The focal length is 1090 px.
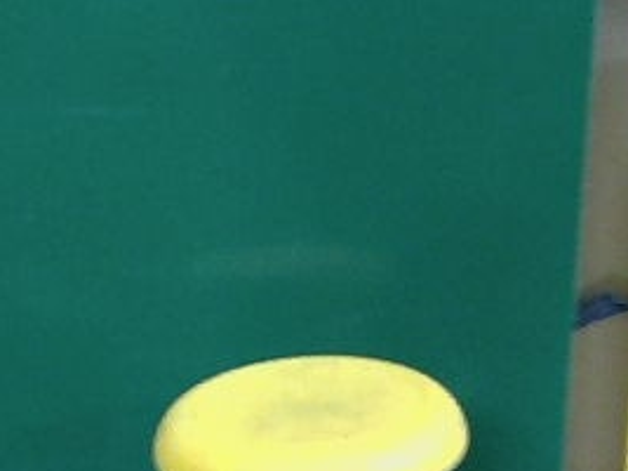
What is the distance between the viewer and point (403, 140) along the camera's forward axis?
0.571 ft

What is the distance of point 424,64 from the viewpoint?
0.564 feet

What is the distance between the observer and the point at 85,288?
0.571ft

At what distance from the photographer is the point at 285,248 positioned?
0.176m

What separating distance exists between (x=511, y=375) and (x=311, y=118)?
54 millimetres

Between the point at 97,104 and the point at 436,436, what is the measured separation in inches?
2.84

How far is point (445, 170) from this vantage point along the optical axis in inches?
6.91

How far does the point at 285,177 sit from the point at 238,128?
0.036 feet

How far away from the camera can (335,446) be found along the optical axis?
142 mm

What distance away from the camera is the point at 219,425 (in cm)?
15.0

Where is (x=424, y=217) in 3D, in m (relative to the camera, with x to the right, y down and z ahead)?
(0.018, -0.003, 0.177)

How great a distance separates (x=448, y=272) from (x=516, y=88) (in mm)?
31

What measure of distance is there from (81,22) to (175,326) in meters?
0.051

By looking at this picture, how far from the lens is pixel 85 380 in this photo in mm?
177

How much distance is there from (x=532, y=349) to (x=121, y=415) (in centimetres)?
6.9

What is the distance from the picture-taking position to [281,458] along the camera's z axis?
0.462 ft

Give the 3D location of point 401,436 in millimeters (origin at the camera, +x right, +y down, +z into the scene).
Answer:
(11, 27, 145)

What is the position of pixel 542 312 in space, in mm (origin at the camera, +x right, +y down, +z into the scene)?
(38, 13, 181)
